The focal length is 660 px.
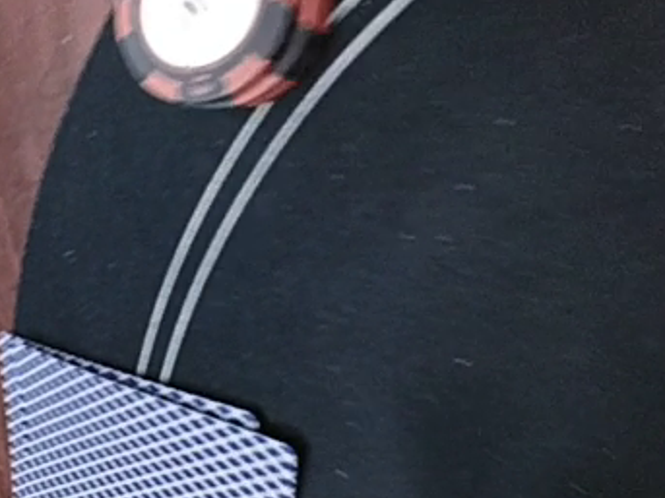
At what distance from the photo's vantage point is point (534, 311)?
4.16 inches

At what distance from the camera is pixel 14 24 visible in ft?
0.496

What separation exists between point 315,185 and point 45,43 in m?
0.083

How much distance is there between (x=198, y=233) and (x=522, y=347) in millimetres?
67

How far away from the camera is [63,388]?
15.3 cm

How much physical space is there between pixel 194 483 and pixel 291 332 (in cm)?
4.5

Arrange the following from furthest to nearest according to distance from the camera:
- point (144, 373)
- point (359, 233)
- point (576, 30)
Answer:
point (144, 373) > point (359, 233) > point (576, 30)

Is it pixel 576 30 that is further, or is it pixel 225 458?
pixel 225 458

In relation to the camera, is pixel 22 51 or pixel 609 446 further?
pixel 22 51

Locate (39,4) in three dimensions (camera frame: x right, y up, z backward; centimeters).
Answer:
(-7.2, 6.3, -14.6)

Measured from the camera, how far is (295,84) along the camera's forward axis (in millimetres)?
117

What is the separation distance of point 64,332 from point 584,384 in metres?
0.119

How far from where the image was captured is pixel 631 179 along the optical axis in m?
0.097

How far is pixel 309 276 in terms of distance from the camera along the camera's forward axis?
12.2 centimetres

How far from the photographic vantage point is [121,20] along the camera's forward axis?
4.74 inches

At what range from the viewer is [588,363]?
0.338ft

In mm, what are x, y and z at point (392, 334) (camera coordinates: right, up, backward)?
(11, -15, -117)

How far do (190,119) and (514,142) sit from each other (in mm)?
63

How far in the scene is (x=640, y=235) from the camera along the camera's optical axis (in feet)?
0.318

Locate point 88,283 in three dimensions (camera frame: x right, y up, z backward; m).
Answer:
(-0.057, -0.008, -0.146)

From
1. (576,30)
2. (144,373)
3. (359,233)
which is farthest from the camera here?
(144,373)

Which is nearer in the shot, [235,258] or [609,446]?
[609,446]

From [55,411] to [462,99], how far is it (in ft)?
0.410
